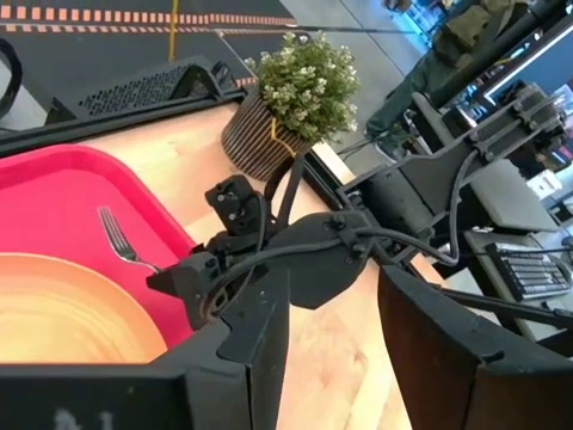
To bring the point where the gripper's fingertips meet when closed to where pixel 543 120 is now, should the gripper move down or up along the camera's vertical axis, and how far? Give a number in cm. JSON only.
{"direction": "up", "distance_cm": 11.4}

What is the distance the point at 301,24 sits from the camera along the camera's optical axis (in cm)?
390.0

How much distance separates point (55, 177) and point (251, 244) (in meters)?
0.260

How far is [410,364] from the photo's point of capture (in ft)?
0.269

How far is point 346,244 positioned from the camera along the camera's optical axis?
26.6 centimetres

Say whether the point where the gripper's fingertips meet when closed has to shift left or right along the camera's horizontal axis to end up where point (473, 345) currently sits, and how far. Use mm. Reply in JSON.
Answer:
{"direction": "right", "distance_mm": 17}

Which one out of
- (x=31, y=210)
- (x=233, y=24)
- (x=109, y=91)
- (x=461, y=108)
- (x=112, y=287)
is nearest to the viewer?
(x=112, y=287)

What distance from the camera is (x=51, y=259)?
34.8 centimetres

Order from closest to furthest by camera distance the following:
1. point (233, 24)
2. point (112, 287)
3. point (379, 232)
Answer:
1. point (379, 232)
2. point (112, 287)
3. point (233, 24)

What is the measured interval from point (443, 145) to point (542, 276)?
1.558 feet

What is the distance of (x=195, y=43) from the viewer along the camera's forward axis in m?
2.495

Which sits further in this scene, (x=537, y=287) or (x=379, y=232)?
(x=537, y=287)

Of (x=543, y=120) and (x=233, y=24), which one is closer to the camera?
(x=543, y=120)

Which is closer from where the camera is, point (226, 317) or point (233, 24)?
point (226, 317)

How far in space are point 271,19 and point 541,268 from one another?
10.657ft

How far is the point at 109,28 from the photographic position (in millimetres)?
2043

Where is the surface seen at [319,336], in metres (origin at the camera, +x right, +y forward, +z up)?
(0.048, 0.557, -0.176)

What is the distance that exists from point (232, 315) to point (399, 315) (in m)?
0.039

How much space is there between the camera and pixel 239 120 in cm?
63.2

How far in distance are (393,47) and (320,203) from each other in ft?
17.048

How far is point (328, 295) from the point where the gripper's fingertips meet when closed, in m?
0.163

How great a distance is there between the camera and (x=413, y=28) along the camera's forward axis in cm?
537.1

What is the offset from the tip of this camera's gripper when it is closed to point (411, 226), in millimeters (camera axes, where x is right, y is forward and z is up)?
(91, 211, 11)

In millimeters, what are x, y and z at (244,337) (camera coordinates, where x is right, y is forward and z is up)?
(-7, 66, -21)

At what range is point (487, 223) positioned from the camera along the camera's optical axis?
97.1 cm

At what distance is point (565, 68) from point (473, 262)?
53.0cm

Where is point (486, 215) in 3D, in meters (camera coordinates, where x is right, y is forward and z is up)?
(0.510, 0.966, -0.002)
